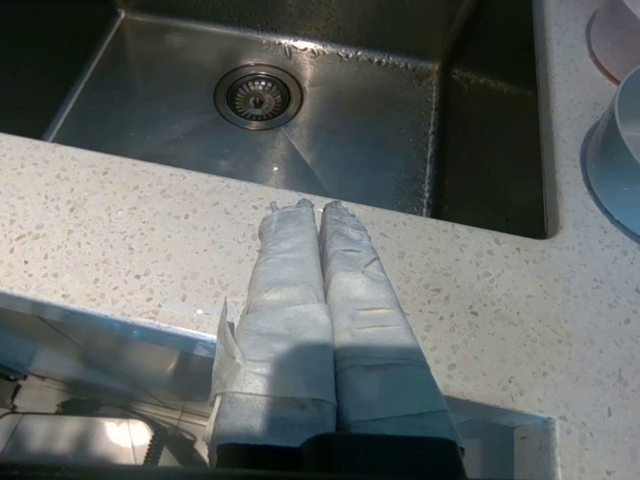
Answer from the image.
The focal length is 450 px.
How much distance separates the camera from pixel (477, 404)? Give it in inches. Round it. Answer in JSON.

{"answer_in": 9}

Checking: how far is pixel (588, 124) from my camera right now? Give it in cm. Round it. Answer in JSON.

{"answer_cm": 32}

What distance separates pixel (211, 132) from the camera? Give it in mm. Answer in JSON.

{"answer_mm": 562}

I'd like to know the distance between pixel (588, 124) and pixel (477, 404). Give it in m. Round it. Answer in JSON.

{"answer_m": 0.21}

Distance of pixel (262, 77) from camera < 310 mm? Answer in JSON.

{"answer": false}

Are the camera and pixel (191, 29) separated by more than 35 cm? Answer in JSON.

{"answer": true}

